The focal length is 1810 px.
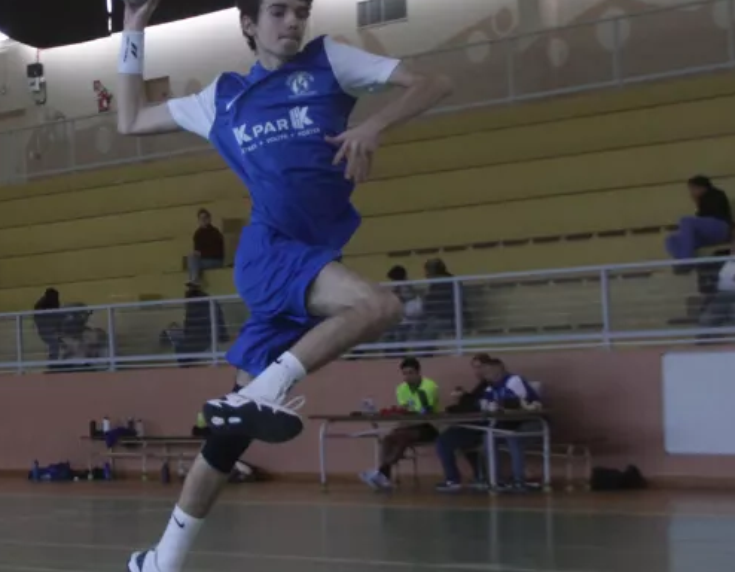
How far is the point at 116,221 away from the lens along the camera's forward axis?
25852 mm

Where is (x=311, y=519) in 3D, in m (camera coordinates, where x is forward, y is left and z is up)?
(12.81, 0.39, -1.63)

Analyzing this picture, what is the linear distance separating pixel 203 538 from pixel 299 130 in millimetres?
5691

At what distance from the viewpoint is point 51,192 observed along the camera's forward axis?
27.9m

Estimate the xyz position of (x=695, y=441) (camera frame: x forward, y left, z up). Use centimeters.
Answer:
(1554, -278, -132)

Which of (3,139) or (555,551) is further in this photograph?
(3,139)

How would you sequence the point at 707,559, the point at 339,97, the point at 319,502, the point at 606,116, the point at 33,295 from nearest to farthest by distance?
the point at 339,97 → the point at 707,559 → the point at 319,502 → the point at 606,116 → the point at 33,295

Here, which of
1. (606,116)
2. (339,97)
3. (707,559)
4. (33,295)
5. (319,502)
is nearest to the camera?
(339,97)

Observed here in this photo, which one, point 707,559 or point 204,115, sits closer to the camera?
point 204,115

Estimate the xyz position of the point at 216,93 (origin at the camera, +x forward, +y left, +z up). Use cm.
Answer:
(609, 51, 65)

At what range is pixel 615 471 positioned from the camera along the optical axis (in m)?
15.6

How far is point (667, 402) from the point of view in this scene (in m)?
15.7

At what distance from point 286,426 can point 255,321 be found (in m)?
0.58

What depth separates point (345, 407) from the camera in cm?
1845

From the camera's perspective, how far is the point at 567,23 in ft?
79.7

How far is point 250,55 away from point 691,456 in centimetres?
1318

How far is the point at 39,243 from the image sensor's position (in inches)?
1057

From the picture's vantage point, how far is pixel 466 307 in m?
17.4

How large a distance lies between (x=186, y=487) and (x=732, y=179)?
13.8 meters

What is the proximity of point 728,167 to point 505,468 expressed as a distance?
15.4 feet

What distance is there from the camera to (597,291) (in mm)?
16412

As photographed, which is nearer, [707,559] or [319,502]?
[707,559]

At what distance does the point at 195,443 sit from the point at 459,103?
679 centimetres
